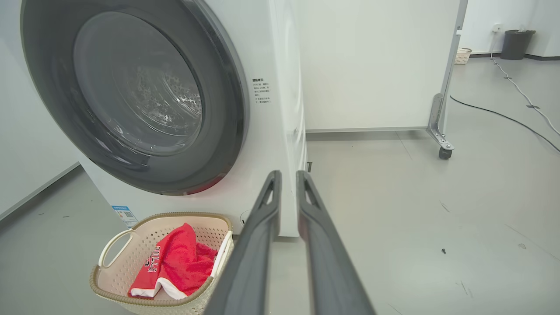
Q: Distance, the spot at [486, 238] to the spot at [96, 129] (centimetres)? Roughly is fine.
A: Roughly 95cm in a straight line.
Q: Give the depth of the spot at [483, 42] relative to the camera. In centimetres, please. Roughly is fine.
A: 227cm or so.
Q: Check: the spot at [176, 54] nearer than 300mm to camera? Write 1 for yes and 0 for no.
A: 0
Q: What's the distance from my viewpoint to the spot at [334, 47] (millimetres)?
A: 859mm.
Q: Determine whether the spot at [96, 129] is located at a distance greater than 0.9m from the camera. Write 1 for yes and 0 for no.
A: 0
